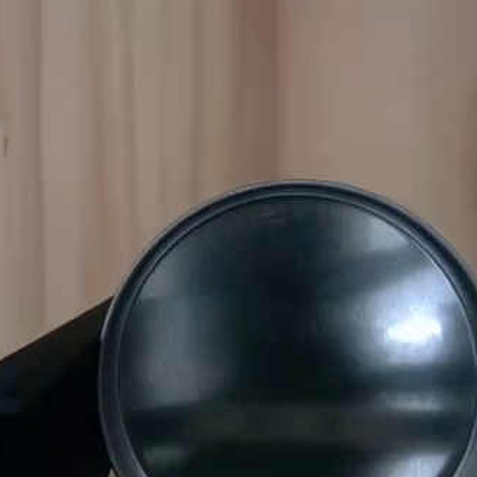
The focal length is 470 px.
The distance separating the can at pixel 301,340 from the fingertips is 27 mm.
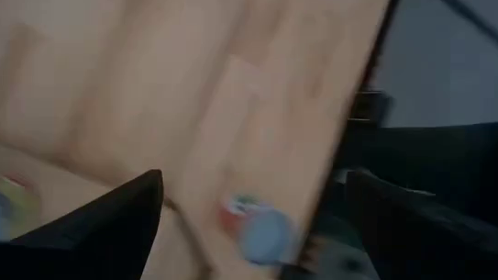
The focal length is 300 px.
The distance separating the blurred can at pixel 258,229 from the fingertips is 228 mm.
